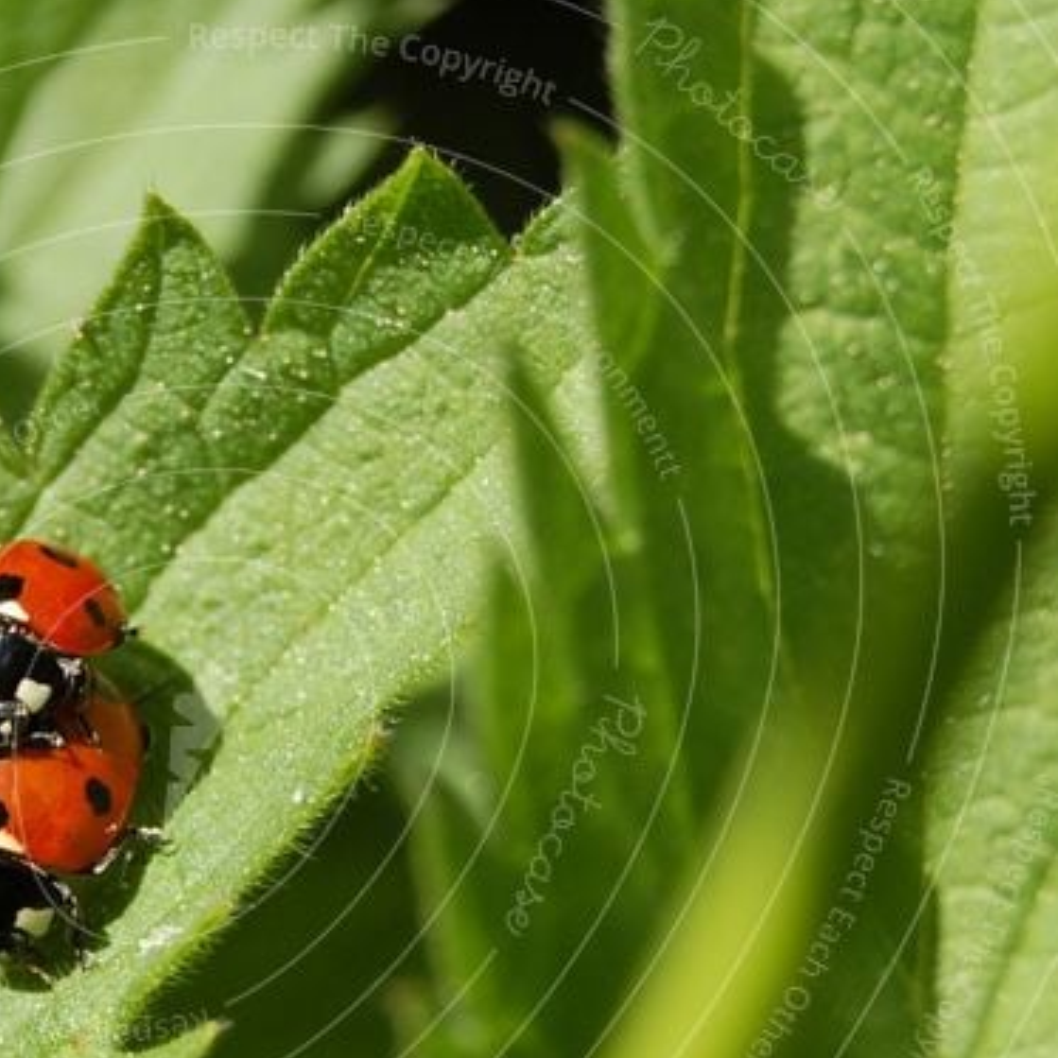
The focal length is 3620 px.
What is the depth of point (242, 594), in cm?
9.2
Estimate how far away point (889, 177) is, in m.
0.09
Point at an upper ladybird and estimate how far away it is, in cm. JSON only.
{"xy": [21, 642], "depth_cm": 9.0}
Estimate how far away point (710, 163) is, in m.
0.09
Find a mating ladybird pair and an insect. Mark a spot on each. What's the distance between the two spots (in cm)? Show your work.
Mating ladybird pair: at (24, 747), depth ≈ 9.2 cm
Insect: at (24, 829), depth ≈ 9.1 cm
Difference across the image ≈ 0.2 cm
Depth difference = 9.2 - 9.1 = 0.1 cm
Total distance = sqrt(difference across the image^2 + depth difference^2) = sqrt(0.2^2 + 0.1^2) = 0.2 cm
